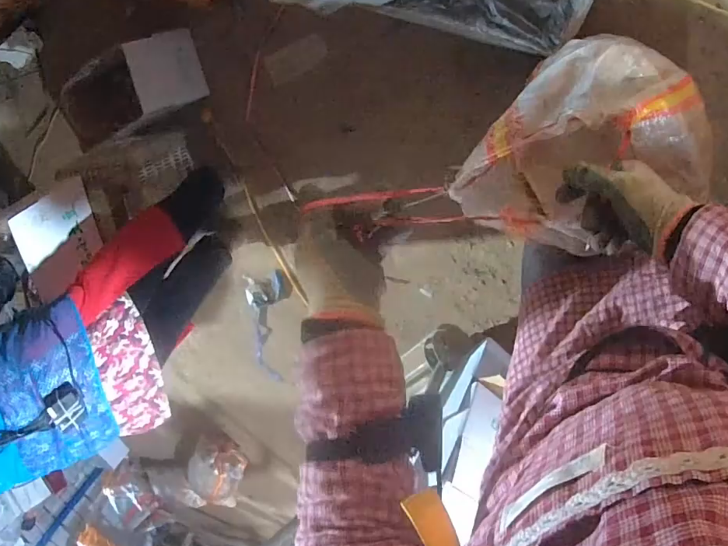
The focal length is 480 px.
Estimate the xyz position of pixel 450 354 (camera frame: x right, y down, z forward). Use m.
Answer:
(0.215, 0.202, 1.165)

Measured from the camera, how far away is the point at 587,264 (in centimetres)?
60.6

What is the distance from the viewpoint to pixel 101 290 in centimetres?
99.9

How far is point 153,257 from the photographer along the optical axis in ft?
3.745

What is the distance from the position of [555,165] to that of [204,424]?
2.230 metres

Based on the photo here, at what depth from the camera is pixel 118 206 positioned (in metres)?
1.278

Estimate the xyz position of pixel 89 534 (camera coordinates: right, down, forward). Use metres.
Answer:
(-1.921, 1.653, 2.466)

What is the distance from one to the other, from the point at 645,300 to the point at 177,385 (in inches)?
85.91

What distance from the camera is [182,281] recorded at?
1.350m

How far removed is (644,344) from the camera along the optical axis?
0.337 meters

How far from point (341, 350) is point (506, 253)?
0.908m

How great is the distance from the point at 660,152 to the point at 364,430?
431 millimetres

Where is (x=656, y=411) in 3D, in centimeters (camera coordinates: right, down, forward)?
(15.3, 7.1, 20.9)

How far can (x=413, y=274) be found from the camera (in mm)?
1334

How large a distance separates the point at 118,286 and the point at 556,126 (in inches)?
38.68

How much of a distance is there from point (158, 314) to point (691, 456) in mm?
1305

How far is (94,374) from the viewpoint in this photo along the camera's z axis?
2.934 ft

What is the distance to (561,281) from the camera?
2.022 ft
